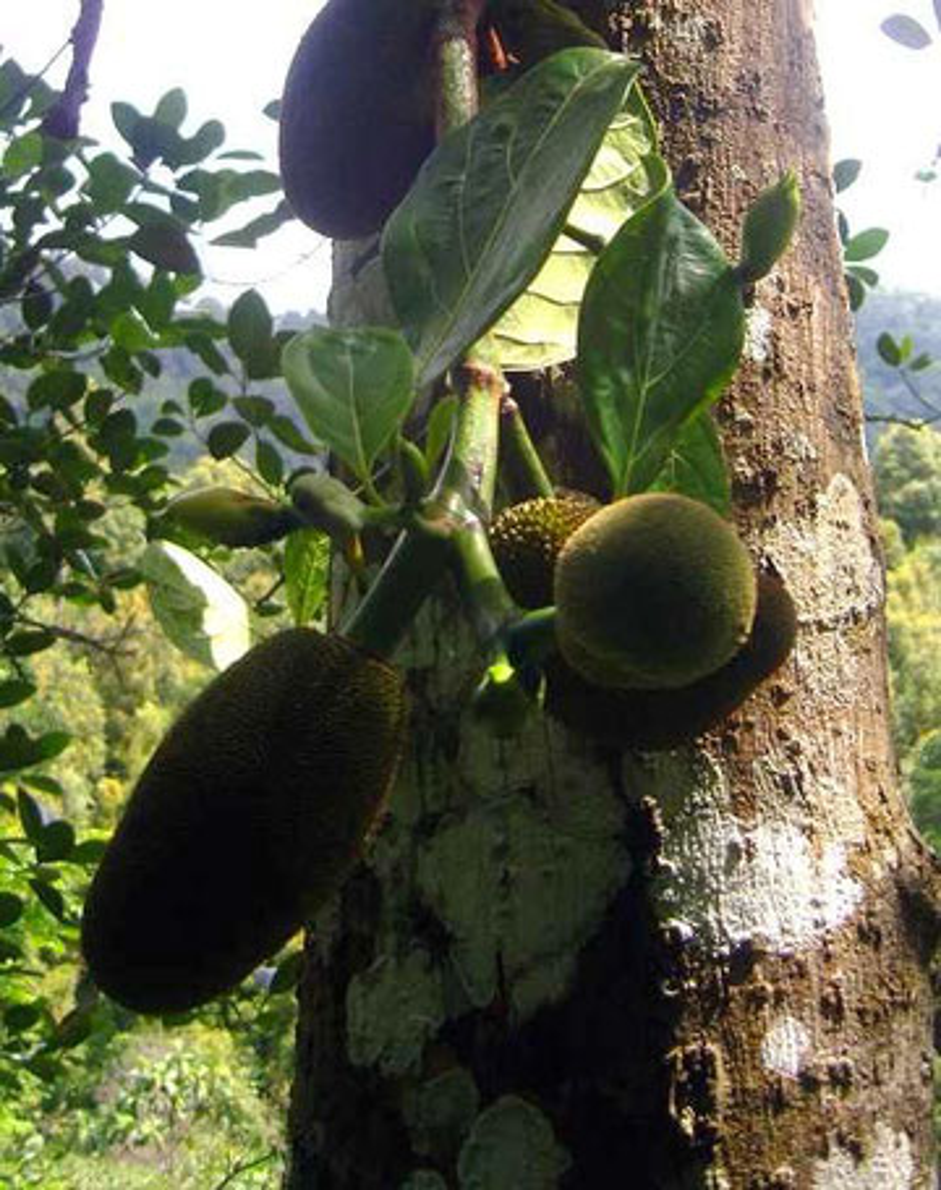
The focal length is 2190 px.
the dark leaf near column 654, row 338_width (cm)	7.2
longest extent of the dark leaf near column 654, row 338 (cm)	13.4
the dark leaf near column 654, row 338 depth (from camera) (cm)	97.5
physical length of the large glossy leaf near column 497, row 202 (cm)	15.6
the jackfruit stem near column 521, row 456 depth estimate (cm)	110.8
